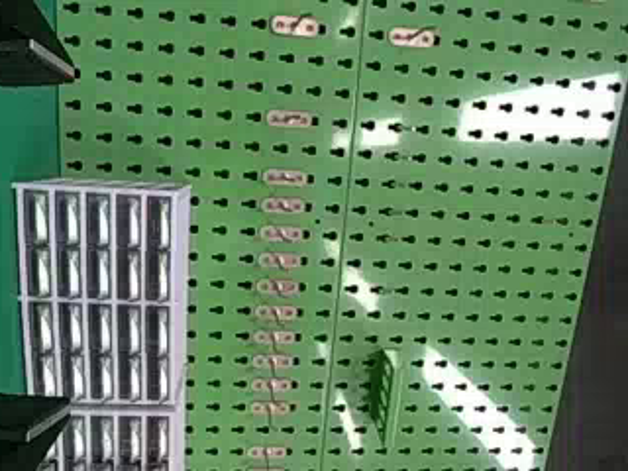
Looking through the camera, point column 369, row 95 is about 30.2 in away.
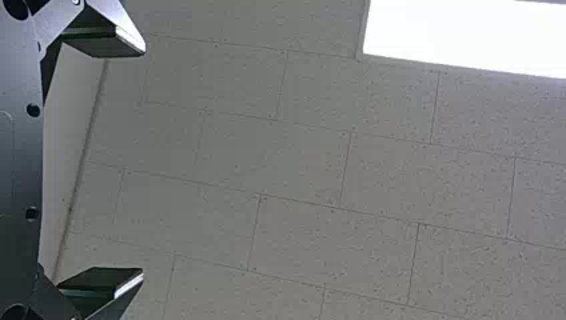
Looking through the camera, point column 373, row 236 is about 41.9 in away.
